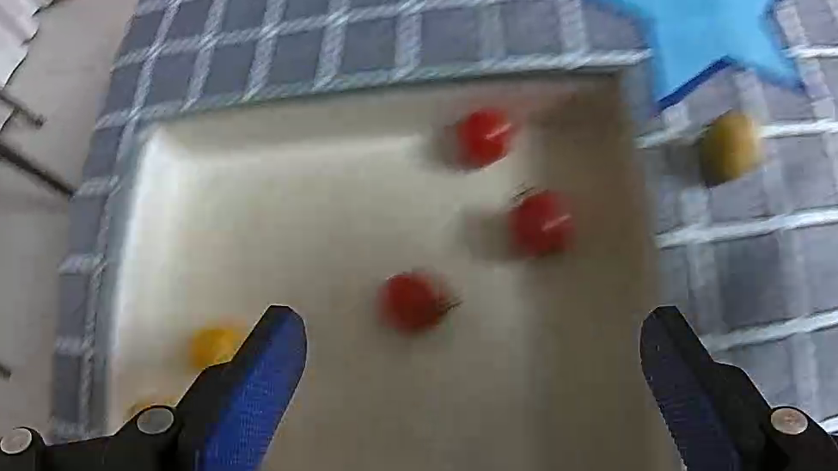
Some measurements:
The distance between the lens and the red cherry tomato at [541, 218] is 18.0 centimetres.
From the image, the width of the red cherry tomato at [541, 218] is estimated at 2.2 centimetres.
